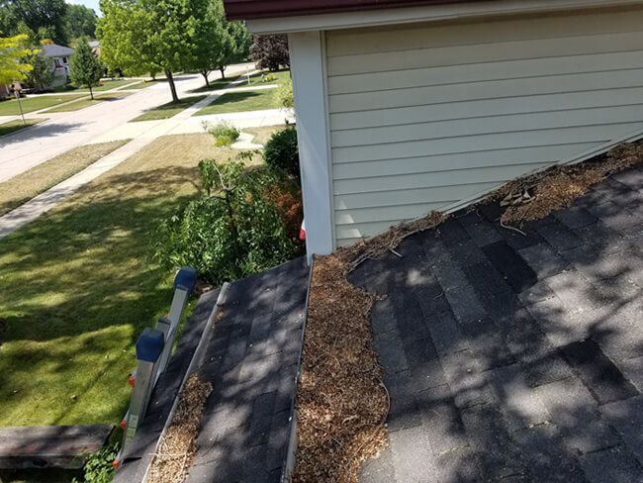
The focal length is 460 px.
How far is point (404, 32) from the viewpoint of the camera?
340 cm

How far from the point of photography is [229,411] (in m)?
2.94

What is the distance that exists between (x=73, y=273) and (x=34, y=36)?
2447 inches

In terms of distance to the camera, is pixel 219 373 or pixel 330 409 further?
pixel 219 373

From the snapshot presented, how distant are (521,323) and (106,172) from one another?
15.6 m

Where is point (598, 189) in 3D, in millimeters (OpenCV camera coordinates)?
(2067, -387, 3449)

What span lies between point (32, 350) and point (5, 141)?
1989cm

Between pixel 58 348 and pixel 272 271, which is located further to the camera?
pixel 58 348

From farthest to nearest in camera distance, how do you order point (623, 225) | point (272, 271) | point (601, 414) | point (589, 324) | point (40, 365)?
1. point (40, 365)
2. point (272, 271)
3. point (623, 225)
4. point (589, 324)
5. point (601, 414)

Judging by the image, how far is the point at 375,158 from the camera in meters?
3.83

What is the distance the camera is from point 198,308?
455 centimetres

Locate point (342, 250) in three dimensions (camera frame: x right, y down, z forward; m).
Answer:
(0.19, 0.08, 4.16)

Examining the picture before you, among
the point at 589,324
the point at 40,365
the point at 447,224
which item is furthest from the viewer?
the point at 40,365

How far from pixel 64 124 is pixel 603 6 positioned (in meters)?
27.8

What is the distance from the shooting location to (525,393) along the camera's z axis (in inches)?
83.1

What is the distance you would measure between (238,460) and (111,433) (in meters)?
2.55

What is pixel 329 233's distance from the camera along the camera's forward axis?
4.12 m

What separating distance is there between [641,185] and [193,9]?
99.4ft

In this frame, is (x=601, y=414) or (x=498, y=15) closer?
(x=601, y=414)

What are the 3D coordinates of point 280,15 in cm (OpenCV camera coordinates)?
(-26, -144, 294)

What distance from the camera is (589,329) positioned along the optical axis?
2295mm

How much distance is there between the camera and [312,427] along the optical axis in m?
2.41

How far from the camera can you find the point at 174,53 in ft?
89.1
